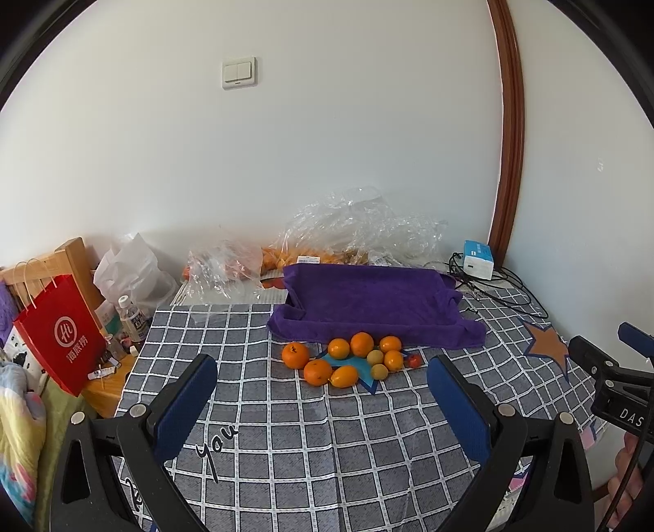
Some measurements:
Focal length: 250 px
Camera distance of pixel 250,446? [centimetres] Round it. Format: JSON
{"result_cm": 25}
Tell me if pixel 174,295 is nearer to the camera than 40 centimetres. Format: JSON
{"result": false}
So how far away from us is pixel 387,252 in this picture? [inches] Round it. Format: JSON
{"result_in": 24}
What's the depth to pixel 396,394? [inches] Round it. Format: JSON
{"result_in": 13}
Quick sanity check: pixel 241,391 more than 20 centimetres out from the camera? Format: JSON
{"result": true}
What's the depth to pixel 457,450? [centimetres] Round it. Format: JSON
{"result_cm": 24}
